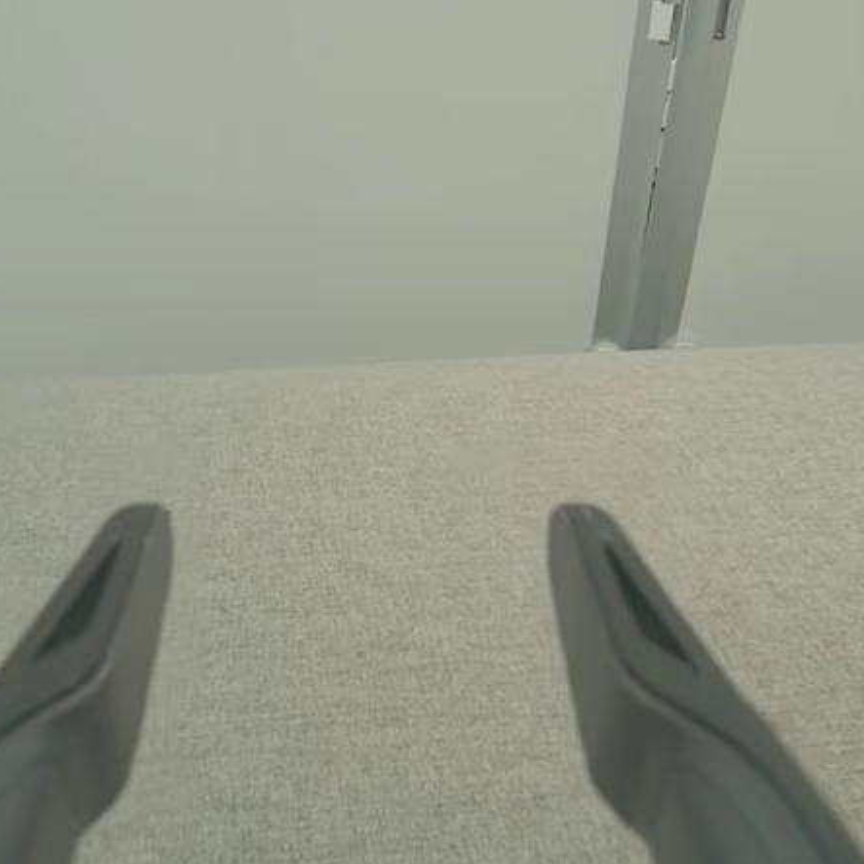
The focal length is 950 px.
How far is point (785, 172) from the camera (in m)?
0.714
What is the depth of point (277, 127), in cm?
66.9
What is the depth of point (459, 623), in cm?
27.8
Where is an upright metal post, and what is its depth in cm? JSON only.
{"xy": [679, 86], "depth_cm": 67.7}
